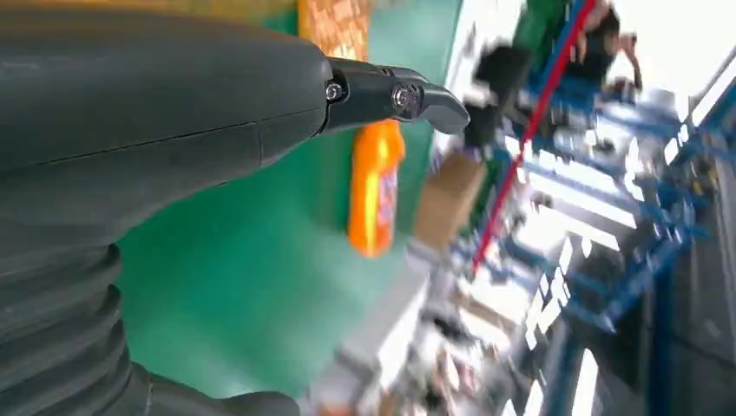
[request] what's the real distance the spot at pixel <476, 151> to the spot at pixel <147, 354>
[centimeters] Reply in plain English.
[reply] 92.2 cm
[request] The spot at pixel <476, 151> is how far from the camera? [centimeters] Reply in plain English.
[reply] The camera is 106.5 cm from the spot at pixel <476, 151>.
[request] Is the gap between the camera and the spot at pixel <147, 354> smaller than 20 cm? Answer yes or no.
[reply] No
